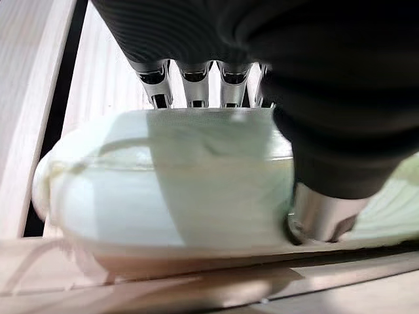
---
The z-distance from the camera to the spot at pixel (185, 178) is 0.097 m.
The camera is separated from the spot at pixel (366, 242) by 0.106 m.
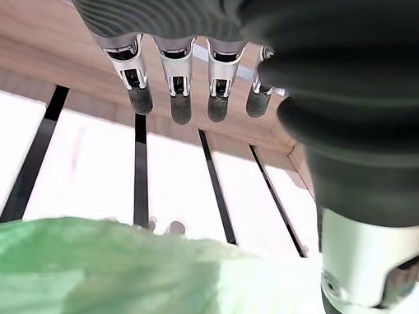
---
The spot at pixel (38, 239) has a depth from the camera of 0.150 m.
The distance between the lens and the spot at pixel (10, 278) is 0.131 m.
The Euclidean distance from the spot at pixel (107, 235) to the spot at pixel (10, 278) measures 0.054 m.
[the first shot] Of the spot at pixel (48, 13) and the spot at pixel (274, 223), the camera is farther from the spot at pixel (48, 13).
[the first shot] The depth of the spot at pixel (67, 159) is 0.097 m.
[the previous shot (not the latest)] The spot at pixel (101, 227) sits 0.089 m from the camera.
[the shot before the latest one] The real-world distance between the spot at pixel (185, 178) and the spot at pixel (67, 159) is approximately 0.057 m.
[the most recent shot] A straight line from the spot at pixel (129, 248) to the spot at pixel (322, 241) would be 0.127 m long.
